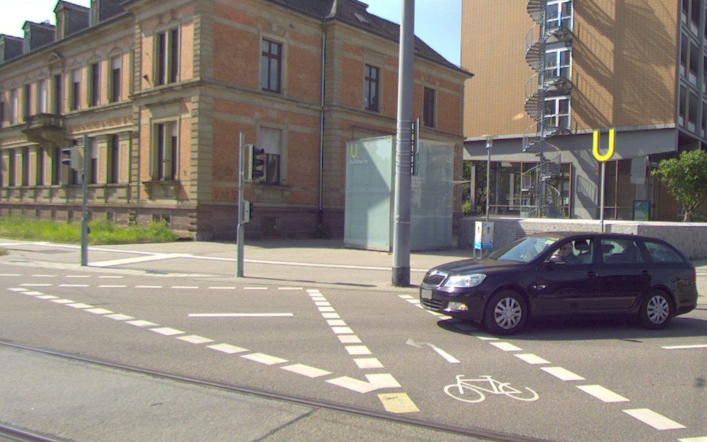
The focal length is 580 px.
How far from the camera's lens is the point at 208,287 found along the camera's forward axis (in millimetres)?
12991

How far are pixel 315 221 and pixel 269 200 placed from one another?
305 centimetres

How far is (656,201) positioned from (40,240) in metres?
38.7

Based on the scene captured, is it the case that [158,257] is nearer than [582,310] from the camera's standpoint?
No

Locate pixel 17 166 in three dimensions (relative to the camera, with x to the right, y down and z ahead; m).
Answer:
(-23.03, -3.65, 43.78)

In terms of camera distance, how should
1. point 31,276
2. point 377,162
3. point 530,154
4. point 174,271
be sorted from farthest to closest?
point 530,154, point 377,162, point 174,271, point 31,276

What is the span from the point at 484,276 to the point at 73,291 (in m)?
8.17

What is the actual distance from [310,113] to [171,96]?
6525mm

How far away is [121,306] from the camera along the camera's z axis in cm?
982

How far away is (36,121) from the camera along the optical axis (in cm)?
3809

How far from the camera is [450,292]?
26.2 feet

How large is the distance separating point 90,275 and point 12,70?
35.9 metres

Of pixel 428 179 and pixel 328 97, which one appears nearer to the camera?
pixel 428 179

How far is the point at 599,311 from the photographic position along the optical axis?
8068mm

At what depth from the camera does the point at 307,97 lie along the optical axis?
30015mm

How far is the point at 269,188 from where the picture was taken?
2847 centimetres

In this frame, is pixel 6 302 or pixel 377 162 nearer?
pixel 6 302

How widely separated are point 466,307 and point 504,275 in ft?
2.28

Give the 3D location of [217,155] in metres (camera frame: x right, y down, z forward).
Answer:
(-5.87, -2.76, 26.50)

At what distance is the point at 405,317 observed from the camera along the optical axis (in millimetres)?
9310

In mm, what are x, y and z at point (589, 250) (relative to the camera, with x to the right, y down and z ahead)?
(3659, 438, 8678)

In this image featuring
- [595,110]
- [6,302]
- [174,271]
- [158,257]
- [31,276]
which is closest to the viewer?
[6,302]

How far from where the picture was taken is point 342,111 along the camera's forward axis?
100 ft
